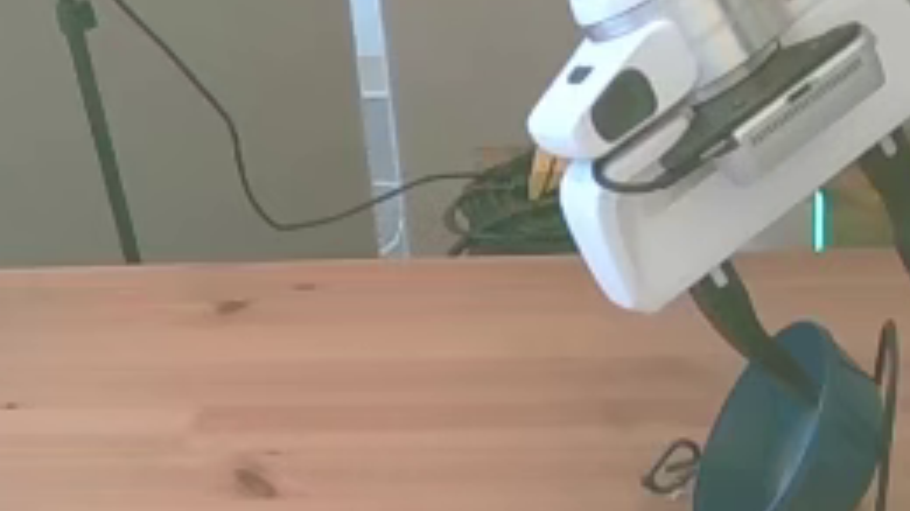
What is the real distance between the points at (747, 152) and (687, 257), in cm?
5.6
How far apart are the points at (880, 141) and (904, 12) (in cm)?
6.2
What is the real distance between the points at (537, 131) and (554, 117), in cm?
1.9
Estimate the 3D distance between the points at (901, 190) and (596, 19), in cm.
17.8
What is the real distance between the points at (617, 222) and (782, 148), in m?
0.089
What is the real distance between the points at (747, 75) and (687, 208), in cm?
6.6
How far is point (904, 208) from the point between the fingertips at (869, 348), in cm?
7.4
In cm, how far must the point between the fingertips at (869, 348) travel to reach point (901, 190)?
8.2
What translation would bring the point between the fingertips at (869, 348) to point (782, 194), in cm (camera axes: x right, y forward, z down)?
-5.4, -5.2, -7.3
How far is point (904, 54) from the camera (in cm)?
65.5
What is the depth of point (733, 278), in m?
0.658
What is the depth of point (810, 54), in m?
0.643
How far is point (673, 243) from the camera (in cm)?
63.7
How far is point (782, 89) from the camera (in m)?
0.642
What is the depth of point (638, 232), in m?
0.631
